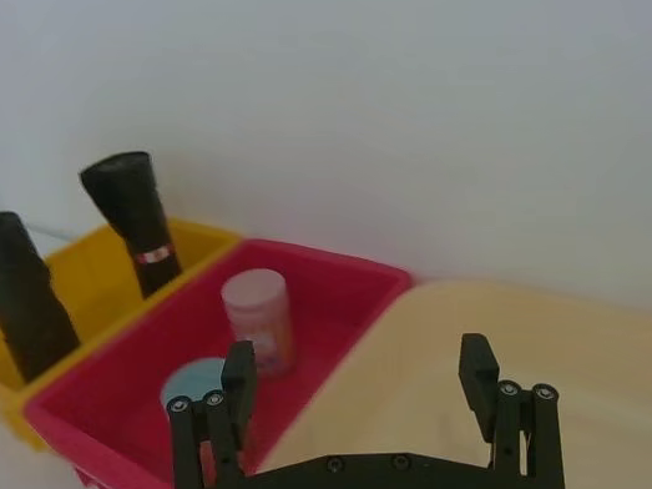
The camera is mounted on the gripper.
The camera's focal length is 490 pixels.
[request] Can you tell me whether the spot at (x=555, y=414) or the garbage bag at (x=139, y=211) is closer to the camera? Format: JSON
[reply] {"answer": "spot at (x=555, y=414)"}
[request] depth of the spot at (x=450, y=352)
Measure in cm. Format: JSON
[reply] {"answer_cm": 38.7}
[request] From where the camera stands, is the spot at (x=207, y=253) or the spot at (x=647, y=222) closer? Format: JSON
[reply] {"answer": "spot at (x=647, y=222)"}
[request] From this vantage point, how far off is the spot at (x=637, y=457) in cm? Format: JSON
[reply] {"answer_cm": 30.5}
